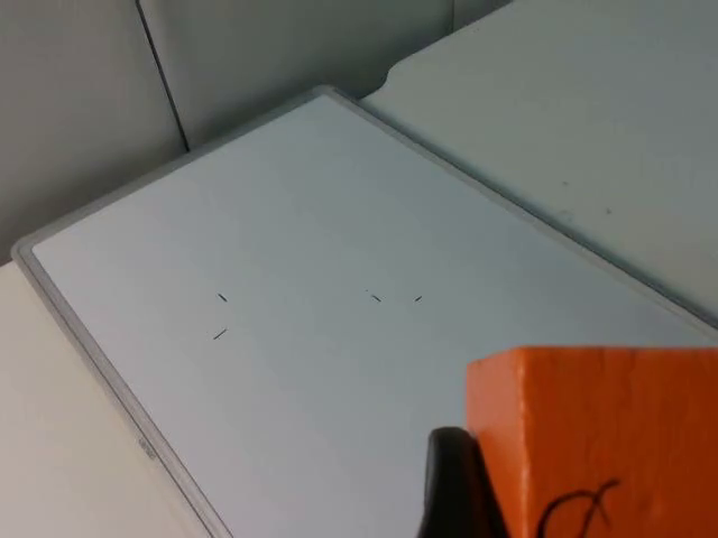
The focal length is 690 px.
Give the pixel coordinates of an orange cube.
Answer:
[600,438]

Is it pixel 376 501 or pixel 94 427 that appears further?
pixel 94 427

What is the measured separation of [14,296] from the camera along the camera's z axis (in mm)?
646

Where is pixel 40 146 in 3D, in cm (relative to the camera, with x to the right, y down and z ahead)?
(-31.7, -13.3, 68.4)

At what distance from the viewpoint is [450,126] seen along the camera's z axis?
0.77 m

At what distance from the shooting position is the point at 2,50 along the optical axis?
0.61 metres

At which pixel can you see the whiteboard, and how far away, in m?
(338, 281), 0.609 m

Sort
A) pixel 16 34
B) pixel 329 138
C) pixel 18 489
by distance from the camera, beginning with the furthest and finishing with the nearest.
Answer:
pixel 329 138 → pixel 16 34 → pixel 18 489

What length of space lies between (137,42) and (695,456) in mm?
699

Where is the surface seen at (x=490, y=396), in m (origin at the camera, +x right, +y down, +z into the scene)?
(0.019, 0.017, 0.105)

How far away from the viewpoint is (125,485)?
502 mm

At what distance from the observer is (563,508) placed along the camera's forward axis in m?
0.09

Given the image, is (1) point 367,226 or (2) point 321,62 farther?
(2) point 321,62

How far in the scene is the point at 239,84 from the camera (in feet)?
2.56

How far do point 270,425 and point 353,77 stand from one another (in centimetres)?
51.5

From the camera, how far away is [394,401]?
520mm

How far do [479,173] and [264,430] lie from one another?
0.36m

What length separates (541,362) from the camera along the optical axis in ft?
0.29

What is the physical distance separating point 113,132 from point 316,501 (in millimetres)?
455
